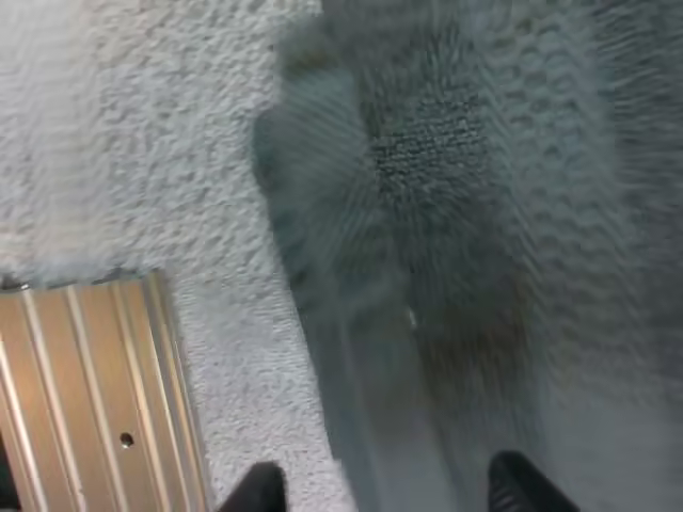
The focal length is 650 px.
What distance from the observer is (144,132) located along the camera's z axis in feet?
0.71

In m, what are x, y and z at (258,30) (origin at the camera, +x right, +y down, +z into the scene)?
(-0.030, -0.072, 0.200)

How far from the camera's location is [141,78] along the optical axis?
0.692 ft

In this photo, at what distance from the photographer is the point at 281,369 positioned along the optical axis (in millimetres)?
222

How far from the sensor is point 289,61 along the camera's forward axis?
20.0 cm

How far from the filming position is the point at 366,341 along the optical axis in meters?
0.21

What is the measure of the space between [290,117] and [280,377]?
0.285ft

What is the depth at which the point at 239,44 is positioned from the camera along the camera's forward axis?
0.20 m

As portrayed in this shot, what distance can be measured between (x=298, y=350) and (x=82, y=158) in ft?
0.32

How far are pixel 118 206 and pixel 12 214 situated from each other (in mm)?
43

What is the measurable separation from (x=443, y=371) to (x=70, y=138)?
147 mm

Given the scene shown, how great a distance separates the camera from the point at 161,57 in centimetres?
20.8

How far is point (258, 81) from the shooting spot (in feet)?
0.67

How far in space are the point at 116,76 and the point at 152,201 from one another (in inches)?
1.63

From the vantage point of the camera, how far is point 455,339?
8.00 inches

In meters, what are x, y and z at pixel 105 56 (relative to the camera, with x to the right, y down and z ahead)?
(-0.081, -0.068, 0.212)

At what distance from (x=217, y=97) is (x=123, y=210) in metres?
0.05

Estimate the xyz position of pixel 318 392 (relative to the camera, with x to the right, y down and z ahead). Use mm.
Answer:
(-12, 42, 219)
